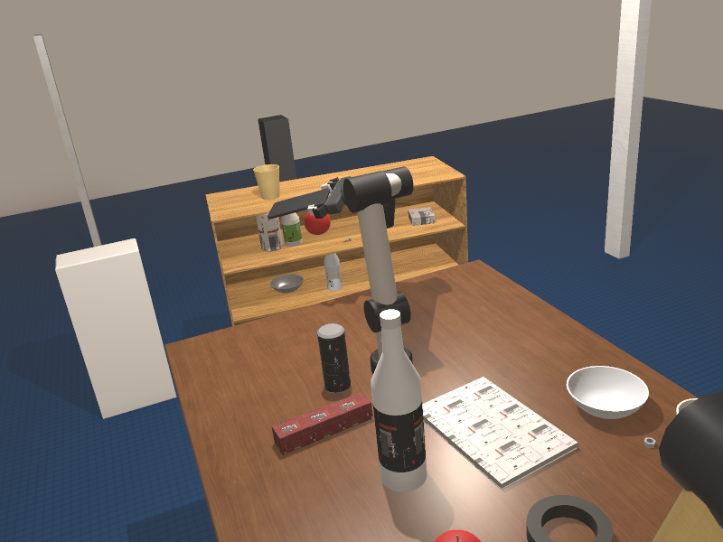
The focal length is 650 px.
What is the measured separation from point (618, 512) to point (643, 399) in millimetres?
246

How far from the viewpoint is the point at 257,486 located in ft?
3.513

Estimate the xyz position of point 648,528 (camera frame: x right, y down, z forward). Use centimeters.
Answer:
(40.7, 36.6, 92.0)

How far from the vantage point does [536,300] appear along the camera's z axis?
5.105 ft

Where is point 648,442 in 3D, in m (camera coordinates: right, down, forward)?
(0.477, 0.285, 1.077)

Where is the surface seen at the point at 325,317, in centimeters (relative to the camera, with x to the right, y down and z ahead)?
(-8.7, 11.3, 157.7)

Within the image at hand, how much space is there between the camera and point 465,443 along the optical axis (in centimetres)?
109.8

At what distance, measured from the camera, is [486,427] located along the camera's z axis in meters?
1.131

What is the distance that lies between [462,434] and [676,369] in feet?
4.930

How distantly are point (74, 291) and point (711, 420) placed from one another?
2053 mm

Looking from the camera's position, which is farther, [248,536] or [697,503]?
[248,536]

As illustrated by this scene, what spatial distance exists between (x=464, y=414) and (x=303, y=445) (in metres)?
0.294

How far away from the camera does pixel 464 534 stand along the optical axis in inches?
33.59

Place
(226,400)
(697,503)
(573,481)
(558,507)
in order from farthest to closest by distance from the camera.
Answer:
1. (226,400)
2. (573,481)
3. (558,507)
4. (697,503)

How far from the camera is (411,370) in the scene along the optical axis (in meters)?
0.963

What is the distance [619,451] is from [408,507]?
1.198ft

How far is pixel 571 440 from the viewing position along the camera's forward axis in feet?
3.547

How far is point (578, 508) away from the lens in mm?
935

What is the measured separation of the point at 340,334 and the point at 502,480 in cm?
39.9

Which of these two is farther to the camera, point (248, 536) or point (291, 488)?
point (291, 488)

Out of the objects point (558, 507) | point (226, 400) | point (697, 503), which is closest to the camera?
point (697, 503)

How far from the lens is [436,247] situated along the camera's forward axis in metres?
2.261
